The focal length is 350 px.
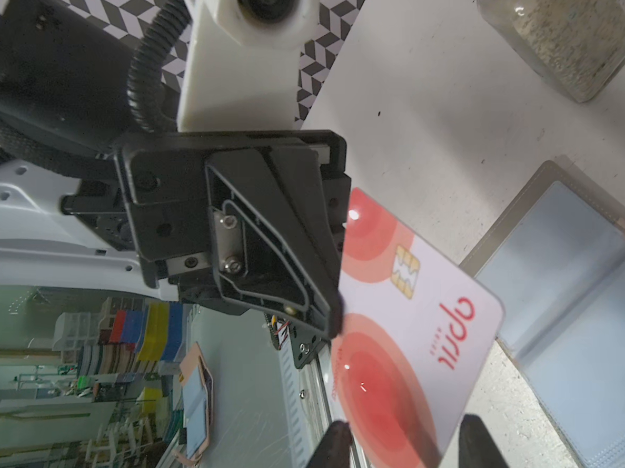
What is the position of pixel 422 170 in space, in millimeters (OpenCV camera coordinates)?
(106, -57, 322)

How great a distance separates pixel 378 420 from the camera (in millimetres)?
102

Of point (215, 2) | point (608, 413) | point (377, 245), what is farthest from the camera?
point (608, 413)

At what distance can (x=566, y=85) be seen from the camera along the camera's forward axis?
18.5 cm

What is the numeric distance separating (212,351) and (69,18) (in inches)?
26.49

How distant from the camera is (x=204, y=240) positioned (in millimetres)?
181

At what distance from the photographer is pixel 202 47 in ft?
0.483

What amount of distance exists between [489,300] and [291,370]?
430 mm

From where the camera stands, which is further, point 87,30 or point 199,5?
point 87,30

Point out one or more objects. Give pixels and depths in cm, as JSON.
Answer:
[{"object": "spice jar", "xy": [556, 13], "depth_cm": 15.5}]

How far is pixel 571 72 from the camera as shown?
0.580 ft

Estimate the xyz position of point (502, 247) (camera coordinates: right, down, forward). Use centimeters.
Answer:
(13.4, 0.9, 22.6)

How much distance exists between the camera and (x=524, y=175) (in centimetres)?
22.5

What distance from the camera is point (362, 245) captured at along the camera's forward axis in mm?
100

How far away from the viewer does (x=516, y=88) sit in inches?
9.67

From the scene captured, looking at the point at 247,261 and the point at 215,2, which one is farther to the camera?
the point at 247,261

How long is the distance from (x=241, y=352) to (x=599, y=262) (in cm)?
56.1

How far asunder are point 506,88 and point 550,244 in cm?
12.8
